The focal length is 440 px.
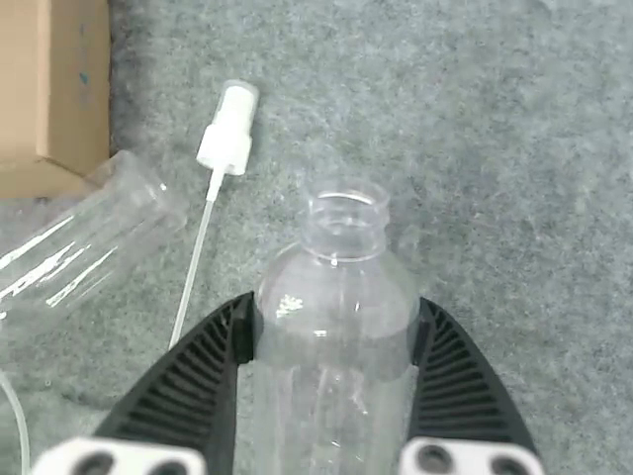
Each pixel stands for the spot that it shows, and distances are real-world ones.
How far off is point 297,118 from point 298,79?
0.02 m

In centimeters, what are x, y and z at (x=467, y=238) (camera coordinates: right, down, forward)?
(6.9, 0.0, 21.9)

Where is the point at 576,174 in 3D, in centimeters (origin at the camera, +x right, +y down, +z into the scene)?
(12.4, -3.2, 22.3)

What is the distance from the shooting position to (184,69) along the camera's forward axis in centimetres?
23.9

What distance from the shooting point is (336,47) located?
23.7 cm

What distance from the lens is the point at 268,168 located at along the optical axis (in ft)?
0.75

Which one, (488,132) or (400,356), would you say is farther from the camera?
(488,132)

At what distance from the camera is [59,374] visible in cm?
21.6

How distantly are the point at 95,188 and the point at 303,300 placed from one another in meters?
0.15

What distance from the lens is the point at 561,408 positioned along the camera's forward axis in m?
0.21

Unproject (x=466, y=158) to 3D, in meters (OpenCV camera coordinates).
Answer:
(0.071, -0.040, 0.225)

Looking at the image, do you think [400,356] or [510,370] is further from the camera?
[510,370]

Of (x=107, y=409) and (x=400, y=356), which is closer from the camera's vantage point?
(x=400, y=356)

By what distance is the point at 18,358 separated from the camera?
21.8 centimetres

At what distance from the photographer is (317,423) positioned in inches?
4.71

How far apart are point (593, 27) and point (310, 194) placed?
17.5 centimetres

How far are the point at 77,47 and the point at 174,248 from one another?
10.2 cm

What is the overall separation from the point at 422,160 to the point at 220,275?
117 millimetres

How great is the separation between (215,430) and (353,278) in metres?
0.05

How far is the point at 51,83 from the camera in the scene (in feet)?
0.60

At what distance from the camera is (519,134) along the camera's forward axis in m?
0.23
